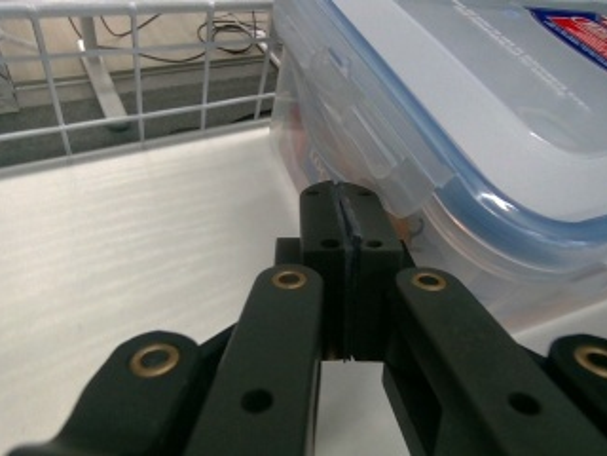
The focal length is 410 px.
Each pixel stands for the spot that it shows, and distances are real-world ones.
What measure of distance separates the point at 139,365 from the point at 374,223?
62 mm

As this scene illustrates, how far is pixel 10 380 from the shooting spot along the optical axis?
0.263 metres

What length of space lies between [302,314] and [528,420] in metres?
0.035

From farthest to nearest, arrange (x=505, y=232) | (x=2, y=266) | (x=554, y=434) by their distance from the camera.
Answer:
(x=2, y=266) > (x=505, y=232) > (x=554, y=434)

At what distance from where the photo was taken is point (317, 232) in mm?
99

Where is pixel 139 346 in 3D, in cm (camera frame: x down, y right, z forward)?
(1.8, -2.5, 6.2)

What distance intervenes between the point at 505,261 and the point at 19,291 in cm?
32.7

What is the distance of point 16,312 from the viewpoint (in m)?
0.291

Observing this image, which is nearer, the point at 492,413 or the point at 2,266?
the point at 492,413

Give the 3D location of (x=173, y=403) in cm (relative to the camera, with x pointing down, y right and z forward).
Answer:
(2.2, -1.6, 5.1)

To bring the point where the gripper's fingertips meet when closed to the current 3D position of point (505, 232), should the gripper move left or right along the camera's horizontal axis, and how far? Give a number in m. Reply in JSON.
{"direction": "right", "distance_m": 0.040}

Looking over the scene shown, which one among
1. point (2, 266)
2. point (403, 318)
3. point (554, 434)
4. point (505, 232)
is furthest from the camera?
point (2, 266)

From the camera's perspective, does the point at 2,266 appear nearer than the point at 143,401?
No

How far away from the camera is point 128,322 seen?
0.997 ft

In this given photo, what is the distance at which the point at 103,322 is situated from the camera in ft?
0.984

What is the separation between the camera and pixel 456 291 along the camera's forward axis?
0.075 metres

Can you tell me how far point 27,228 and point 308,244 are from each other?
32.9cm

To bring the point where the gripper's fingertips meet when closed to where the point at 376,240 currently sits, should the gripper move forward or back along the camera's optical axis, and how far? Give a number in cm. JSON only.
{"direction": "back", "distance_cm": 2.0}

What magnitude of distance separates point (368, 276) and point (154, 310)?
10.40 inches

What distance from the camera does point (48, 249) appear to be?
0.326 m

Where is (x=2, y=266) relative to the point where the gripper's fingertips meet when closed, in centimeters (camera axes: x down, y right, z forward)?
(2.7, -23.7, 19.8)

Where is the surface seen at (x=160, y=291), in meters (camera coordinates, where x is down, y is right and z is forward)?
(0.050, -0.113, 0.324)

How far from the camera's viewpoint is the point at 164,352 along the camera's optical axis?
63 millimetres

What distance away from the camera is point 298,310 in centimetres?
6.9

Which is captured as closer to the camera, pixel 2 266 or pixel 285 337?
pixel 285 337

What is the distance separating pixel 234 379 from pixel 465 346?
0.111ft

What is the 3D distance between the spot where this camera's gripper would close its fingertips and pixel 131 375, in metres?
0.068
